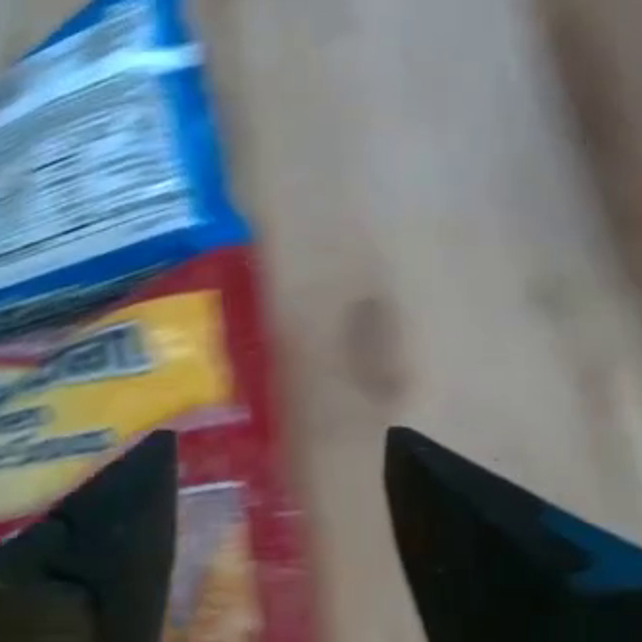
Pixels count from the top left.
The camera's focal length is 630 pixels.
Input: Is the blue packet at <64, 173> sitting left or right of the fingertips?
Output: left
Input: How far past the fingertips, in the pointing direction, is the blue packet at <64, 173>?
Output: 4.3 in in the pointing direction.
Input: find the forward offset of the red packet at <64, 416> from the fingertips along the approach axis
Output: 2.3 in or so.
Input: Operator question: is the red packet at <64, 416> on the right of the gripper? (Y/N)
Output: N
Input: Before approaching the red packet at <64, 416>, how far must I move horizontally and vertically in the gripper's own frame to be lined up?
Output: It's 2.2 in to the left and 0.9 in down.
